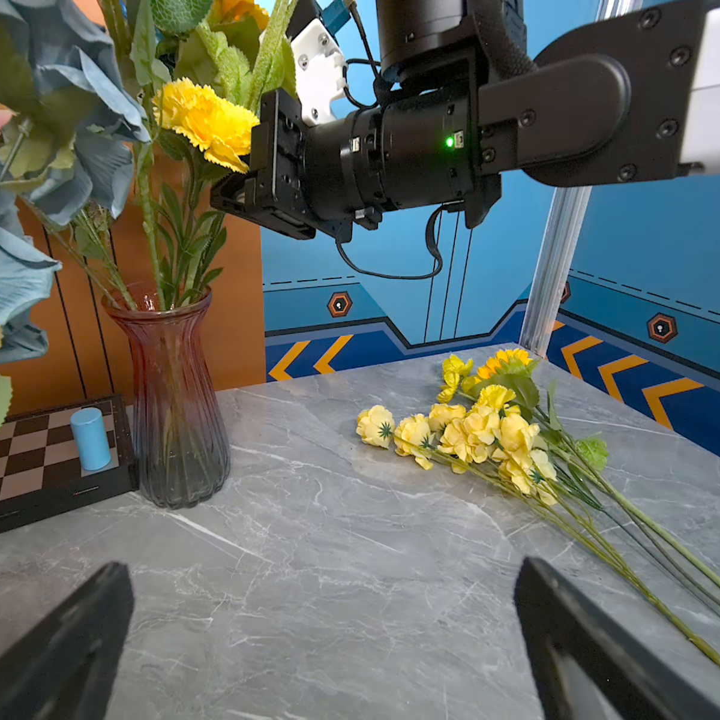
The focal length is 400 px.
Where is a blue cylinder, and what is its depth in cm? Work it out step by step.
Position in the image: (91, 438)
Opposite edges: (83, 408), (100, 471)
Span in the image = √((100 - 83)² + (471 - 408)²) = 65 px
Actual span ≈ 6.7 cm
Distance from the camera = focal length × actual span / span in the image = 400 × 6.7 / 65 = 41.2 cm
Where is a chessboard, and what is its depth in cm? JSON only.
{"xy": [12, 461], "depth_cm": 44.2}
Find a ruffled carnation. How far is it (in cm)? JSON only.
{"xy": [208, 120], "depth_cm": 24.8}
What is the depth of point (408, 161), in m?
0.223
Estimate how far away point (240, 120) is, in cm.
25.1
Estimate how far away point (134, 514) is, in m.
0.432
